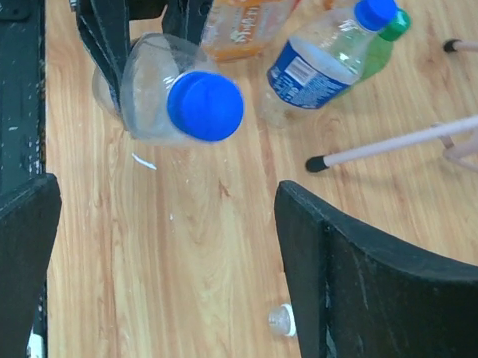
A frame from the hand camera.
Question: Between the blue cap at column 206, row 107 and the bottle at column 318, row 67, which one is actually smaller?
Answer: the blue cap

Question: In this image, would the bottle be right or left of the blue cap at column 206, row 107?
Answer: right

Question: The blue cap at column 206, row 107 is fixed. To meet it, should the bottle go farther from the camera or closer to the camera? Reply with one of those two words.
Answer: closer

